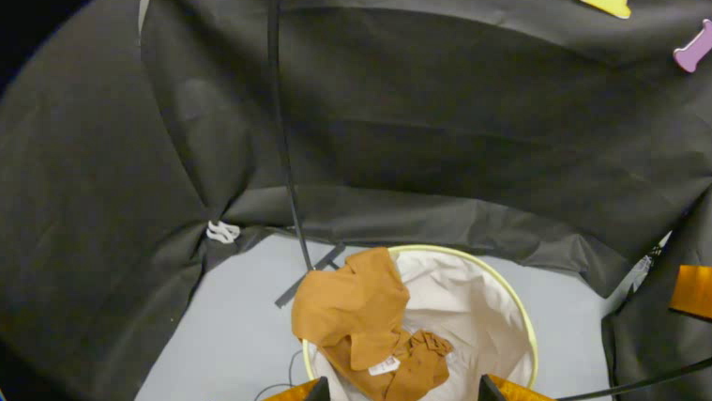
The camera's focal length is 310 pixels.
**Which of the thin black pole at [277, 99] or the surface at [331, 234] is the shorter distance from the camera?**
the thin black pole at [277, 99]

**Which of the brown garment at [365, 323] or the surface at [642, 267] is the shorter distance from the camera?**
the brown garment at [365, 323]

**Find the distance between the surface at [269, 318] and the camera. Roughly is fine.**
roughly 87 cm

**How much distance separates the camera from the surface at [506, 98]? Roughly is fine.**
roughly 57 cm

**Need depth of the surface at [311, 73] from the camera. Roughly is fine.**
roughly 62 cm

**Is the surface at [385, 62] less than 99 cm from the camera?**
yes

